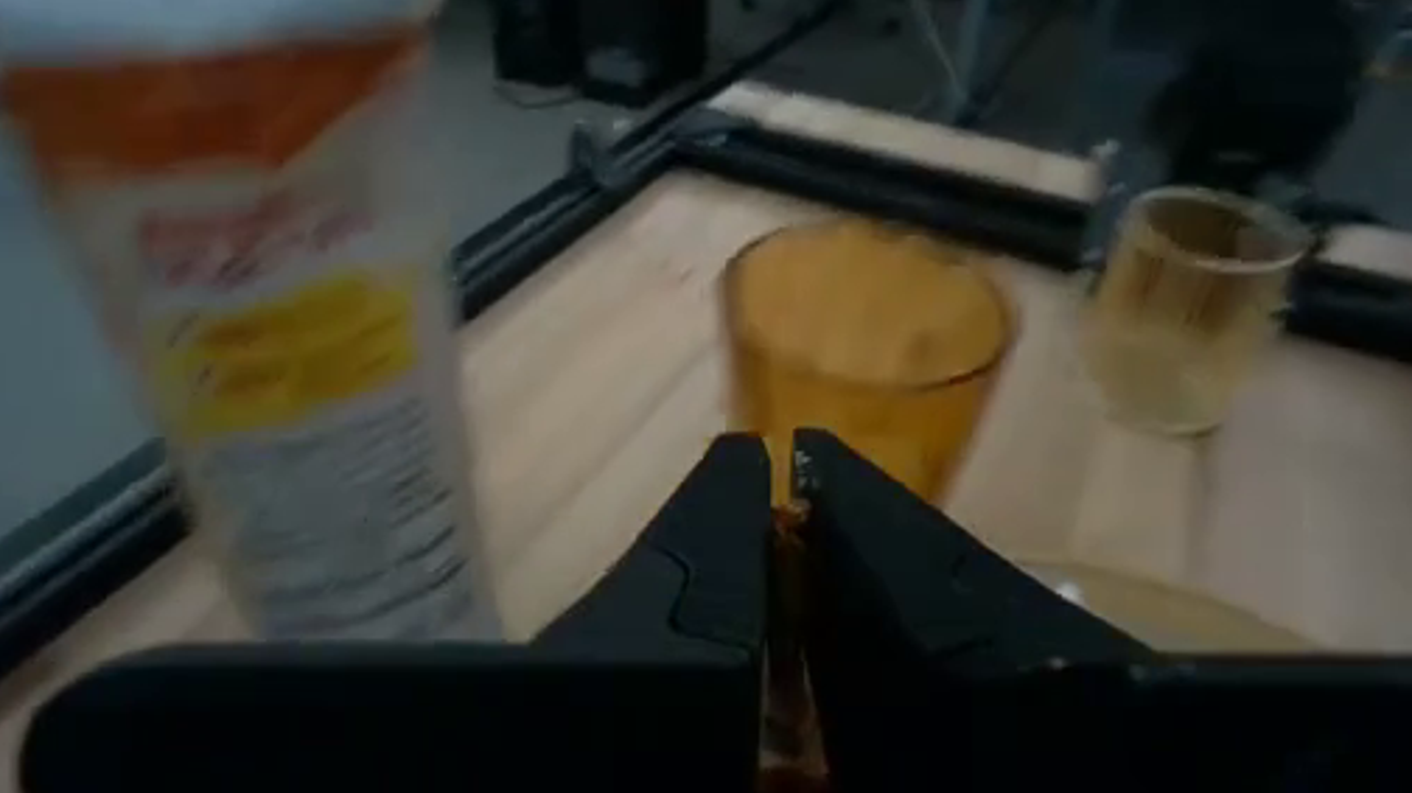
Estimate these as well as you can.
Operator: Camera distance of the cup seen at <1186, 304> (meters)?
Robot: 0.438 m.
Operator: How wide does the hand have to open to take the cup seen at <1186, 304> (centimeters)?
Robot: 8.6 cm.
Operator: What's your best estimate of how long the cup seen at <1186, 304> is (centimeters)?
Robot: 12.7 cm.
